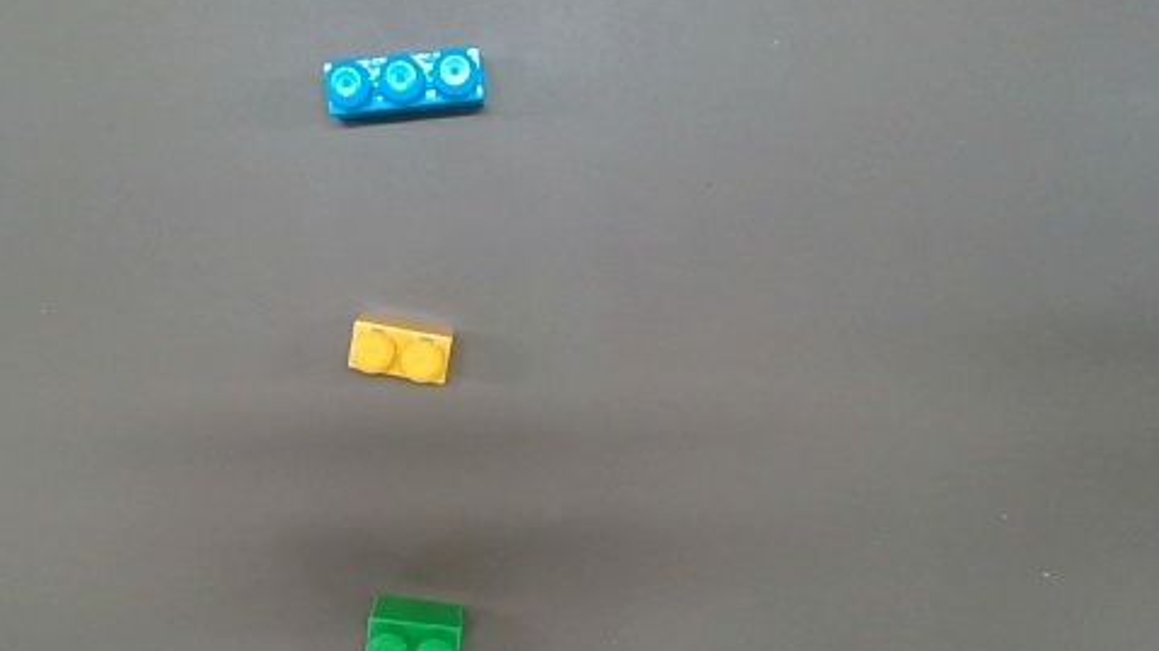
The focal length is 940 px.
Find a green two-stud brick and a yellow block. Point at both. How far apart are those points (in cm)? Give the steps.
Green two-stud brick: at (412, 635), depth ≈ 62.7 cm
Yellow block: at (405, 349), depth ≈ 59.3 cm
Offset in the image plane ≈ 19.0 cm
Depth offset = 62.7 - 59.3 = 3.4 cm
Distance = sqrt(offset in the image plane^2 + depth offset^2) = sqrt(19.0^2 + 3.4^2) = 19.3 cm
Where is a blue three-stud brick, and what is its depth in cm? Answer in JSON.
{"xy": [405, 83], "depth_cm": 55.3}
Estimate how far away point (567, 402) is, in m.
0.636
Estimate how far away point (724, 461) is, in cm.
64.4
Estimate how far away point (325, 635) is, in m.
0.674
